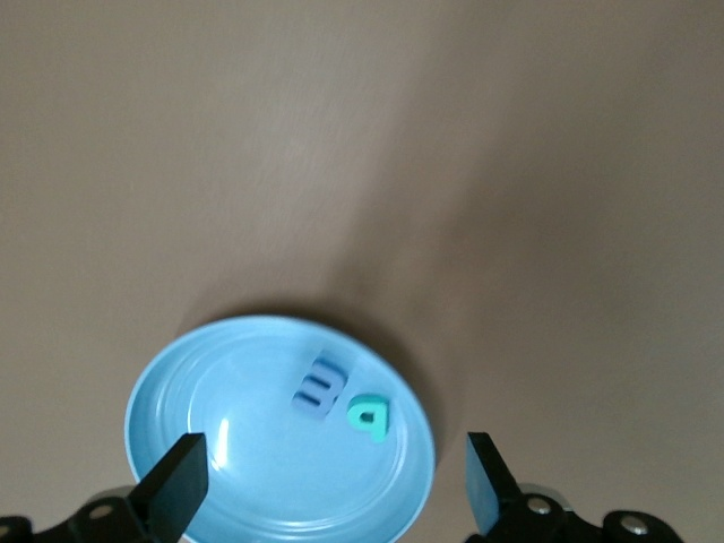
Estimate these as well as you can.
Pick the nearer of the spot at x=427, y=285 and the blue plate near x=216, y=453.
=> spot at x=427, y=285
